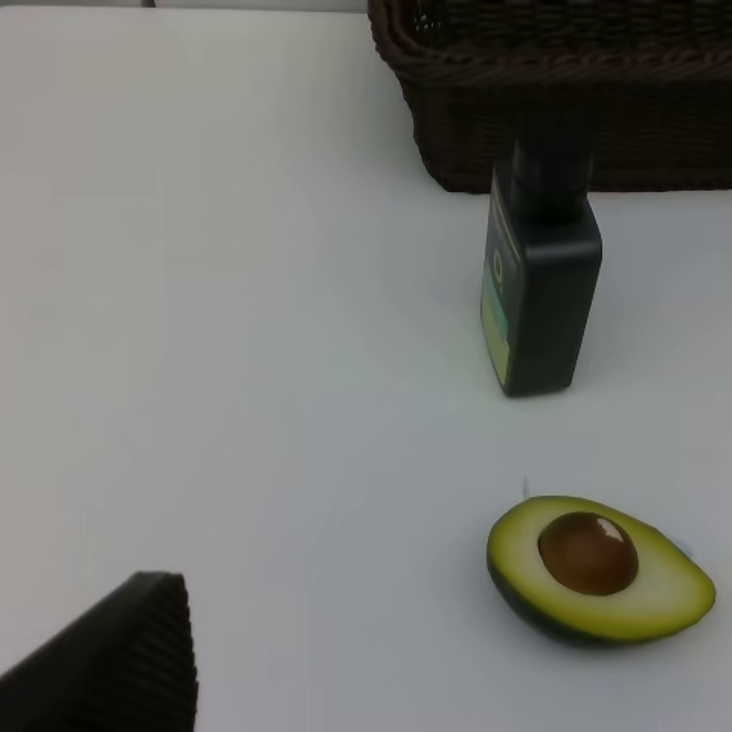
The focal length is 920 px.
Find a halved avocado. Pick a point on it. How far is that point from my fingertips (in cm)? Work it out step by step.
Where the fingertips would meet: at (480, 597), depth ≈ 12.4 cm
Halved avocado: at (600, 568), depth ≈ 35.7 cm
Forward = object depth − fingertip depth = 35.7 − 12.4 = 23.3 cm
Right of the fingertips ≈ 5.2 cm
Down from the fingertips ≈ 4.5 cm
Total distance = √(forward² + right² + down²) = √(23.3² + 5.2² + 4.5²) = 24.3 cm
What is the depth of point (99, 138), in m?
0.547
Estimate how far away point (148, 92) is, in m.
0.574
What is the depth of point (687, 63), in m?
0.446
